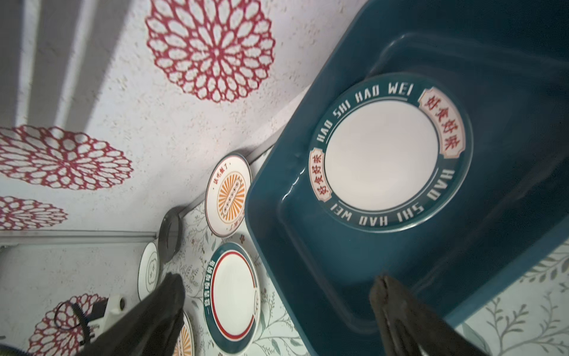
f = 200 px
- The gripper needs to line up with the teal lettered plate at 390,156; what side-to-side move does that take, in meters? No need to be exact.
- From here, 0.13 m right.
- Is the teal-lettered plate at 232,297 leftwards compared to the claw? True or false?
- True.
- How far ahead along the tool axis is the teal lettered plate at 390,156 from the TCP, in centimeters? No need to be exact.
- 16 cm ahead.
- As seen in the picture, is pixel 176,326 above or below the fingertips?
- In the picture, pixel 176,326 is below the fingertips.
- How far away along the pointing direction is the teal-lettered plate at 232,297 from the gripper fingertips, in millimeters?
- I'd say 191 mm.
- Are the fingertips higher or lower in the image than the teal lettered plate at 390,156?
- The fingertips are lower in the image.
